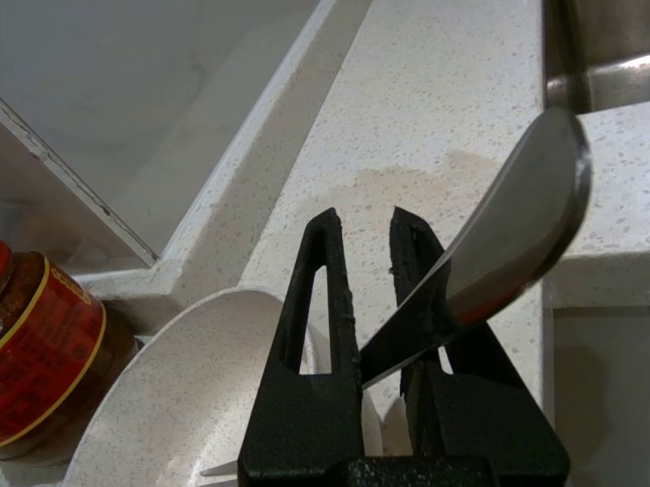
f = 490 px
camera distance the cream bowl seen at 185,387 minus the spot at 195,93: -10.6 cm
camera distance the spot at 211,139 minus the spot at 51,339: 11.2 cm
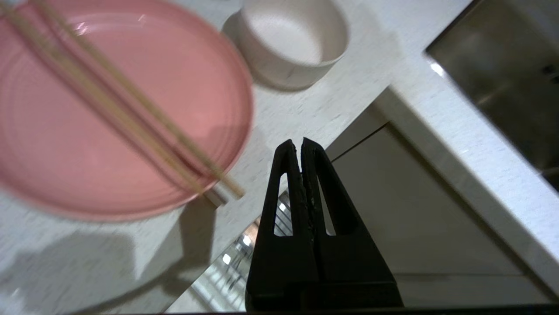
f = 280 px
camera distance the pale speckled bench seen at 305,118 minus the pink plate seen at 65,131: 9.6 cm
